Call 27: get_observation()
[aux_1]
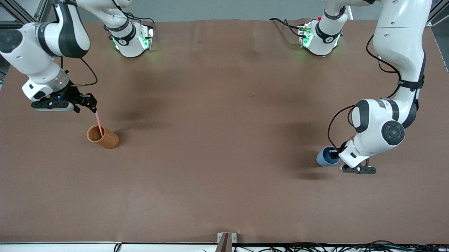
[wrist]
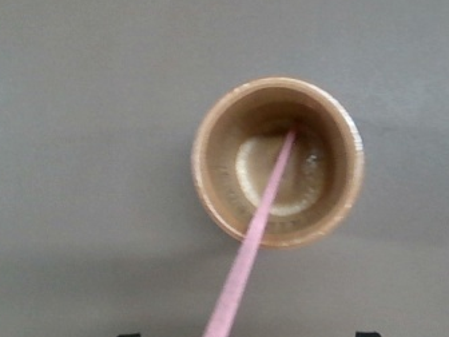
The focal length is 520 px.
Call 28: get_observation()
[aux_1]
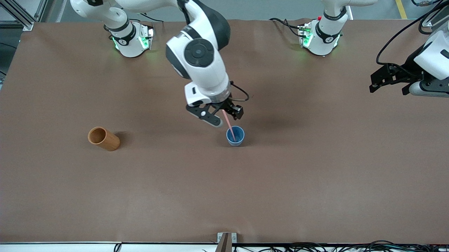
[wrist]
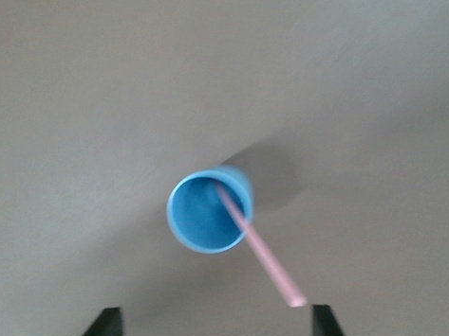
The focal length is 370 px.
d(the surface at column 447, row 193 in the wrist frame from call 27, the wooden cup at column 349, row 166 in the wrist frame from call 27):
15 cm.
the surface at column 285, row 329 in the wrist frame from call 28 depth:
46 cm.
